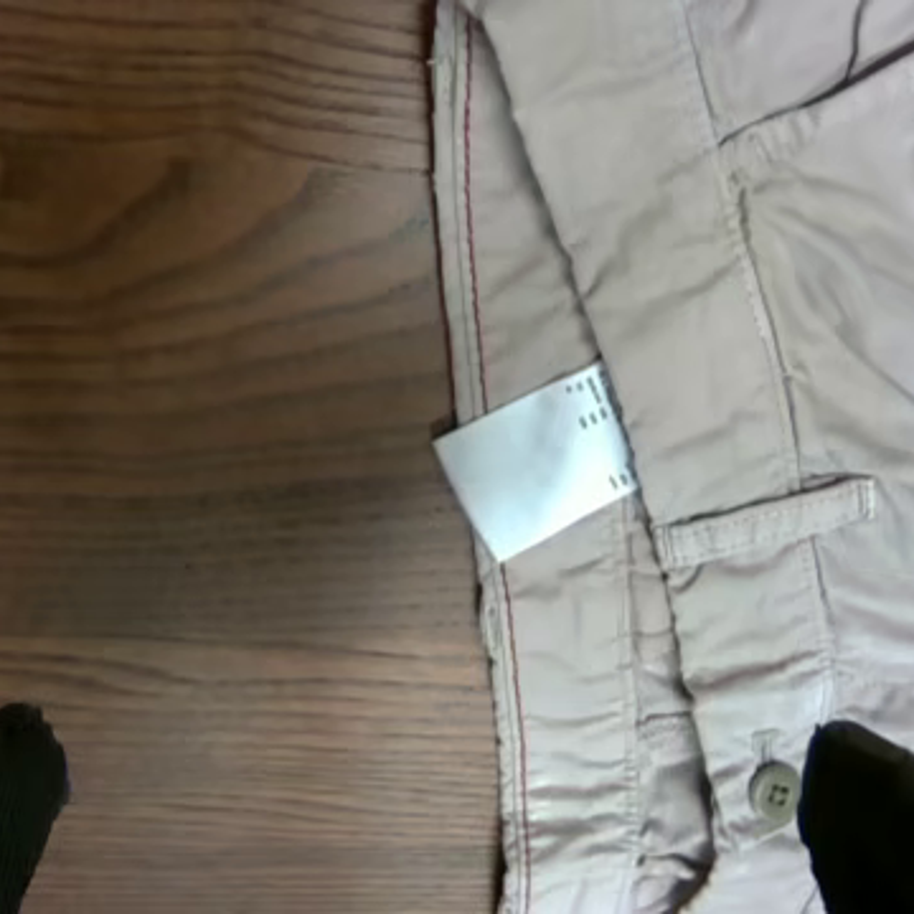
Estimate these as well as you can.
need width of the white label
A) 4 centimeters B) 7 centimeters C) 11 centimeters
Answer: A)
The button — depth?
A) 13 centimeters B) 26 centimeters
Answer: B)
Between the button seen at (773,793) and the white label seen at (536,463), what's the distance?
A) 14 centimeters B) 8 centimeters
Answer: A)
